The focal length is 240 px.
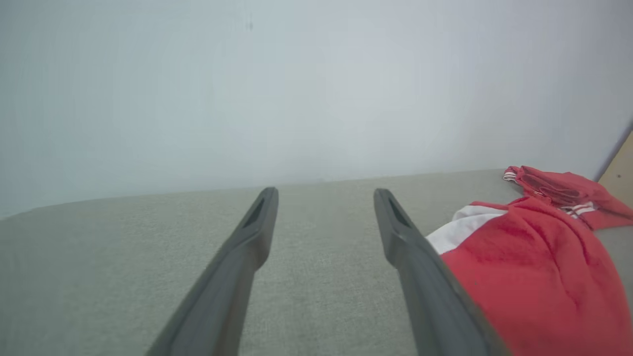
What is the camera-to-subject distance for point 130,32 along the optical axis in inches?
15.28

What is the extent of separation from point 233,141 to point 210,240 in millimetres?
306

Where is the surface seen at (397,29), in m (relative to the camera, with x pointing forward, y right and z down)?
(0.501, 0.172, -0.341)

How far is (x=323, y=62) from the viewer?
49.4 cm

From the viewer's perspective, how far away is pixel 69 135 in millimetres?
432

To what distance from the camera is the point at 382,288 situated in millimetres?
243

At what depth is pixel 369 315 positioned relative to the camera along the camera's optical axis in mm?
217

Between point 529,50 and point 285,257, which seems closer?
point 285,257

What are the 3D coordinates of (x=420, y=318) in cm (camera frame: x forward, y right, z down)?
(6.5, 2.9, 3.6)

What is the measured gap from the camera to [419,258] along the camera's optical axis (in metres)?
0.07

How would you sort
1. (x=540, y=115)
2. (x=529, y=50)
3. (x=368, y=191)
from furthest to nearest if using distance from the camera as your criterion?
(x=540, y=115), (x=529, y=50), (x=368, y=191)

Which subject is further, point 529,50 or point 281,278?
point 529,50

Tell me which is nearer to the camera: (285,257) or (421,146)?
(285,257)

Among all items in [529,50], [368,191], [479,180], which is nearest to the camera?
[368,191]

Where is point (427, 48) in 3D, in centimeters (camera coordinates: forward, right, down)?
(53.6, 25.2, -32.3)

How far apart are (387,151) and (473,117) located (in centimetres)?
27.2

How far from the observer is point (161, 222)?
29.1 centimetres

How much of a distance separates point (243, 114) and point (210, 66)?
0.11 meters

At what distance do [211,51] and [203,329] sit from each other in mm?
504

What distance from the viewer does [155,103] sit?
0.45 m

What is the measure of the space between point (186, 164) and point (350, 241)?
41.4 centimetres

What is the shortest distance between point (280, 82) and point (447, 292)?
0.51 meters

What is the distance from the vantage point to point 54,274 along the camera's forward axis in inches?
8.47
